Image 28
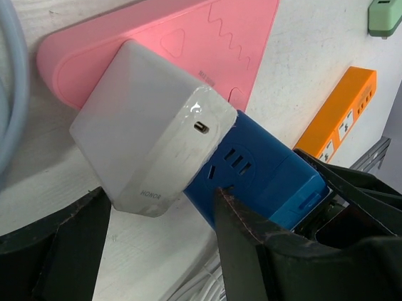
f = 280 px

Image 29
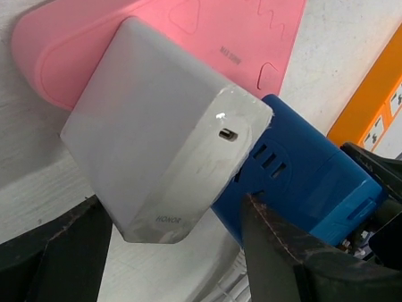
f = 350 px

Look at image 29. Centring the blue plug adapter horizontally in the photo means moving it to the left.
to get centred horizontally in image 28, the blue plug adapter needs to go left.
